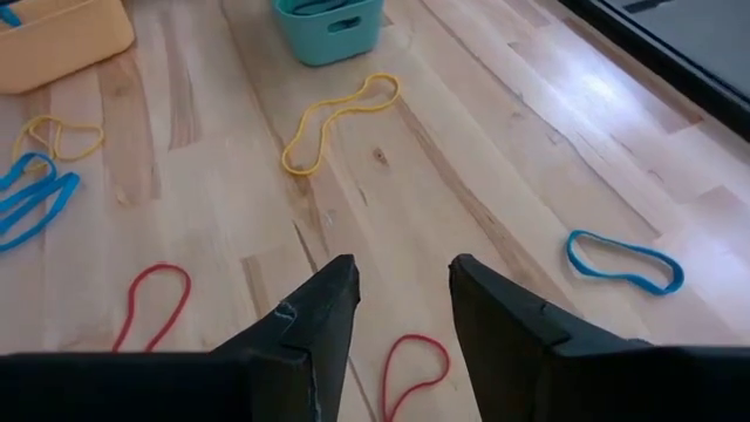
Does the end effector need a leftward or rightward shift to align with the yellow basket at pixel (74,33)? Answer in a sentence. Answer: With the gripper as reference, the yellow basket at pixel (74,33) sits to the left.
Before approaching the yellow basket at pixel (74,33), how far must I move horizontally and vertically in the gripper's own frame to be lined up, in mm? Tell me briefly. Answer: Shift 297 mm to the left and 87 mm up.
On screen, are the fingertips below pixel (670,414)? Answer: No.
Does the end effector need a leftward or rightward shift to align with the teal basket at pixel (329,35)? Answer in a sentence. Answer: With the gripper as reference, the teal basket at pixel (329,35) sits to the left.
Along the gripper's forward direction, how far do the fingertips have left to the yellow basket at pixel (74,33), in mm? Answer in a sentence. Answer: Ignoring sideways offset, the yellow basket at pixel (74,33) is ahead of the fingertips along the gripper's axis by 301 mm.
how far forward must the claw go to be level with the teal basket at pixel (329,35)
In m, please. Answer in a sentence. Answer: The forward distance from the fingertips along the gripper's pointing direction to the teal basket at pixel (329,35) is 0.283 m.
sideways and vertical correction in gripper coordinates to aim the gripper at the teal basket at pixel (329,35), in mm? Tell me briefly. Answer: Shift 50 mm to the left and 83 mm up.
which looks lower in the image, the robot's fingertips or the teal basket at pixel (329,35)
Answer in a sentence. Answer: The robot's fingertips are lower in the image.
